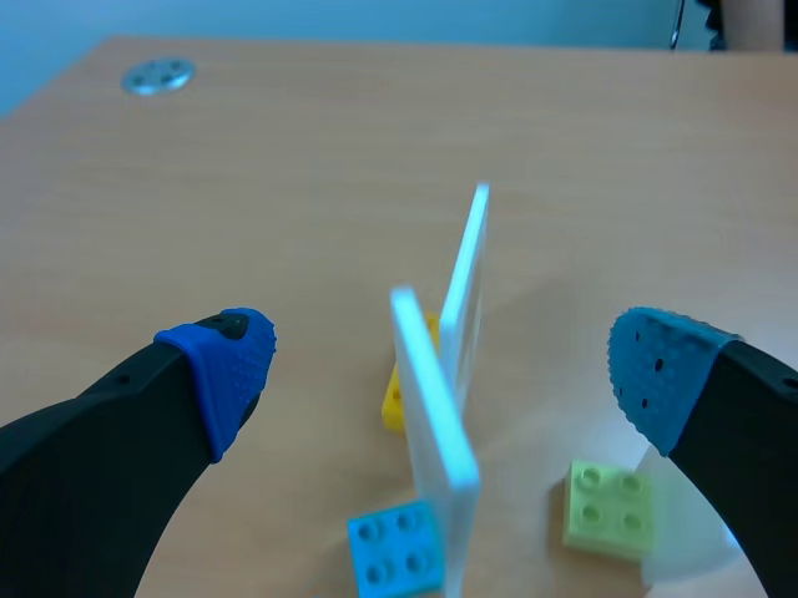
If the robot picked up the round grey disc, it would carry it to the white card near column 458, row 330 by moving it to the right in the frame.
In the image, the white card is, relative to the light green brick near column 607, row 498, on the left.
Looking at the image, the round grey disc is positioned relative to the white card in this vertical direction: up.
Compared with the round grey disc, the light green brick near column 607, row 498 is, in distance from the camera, closer.
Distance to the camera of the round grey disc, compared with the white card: farther.
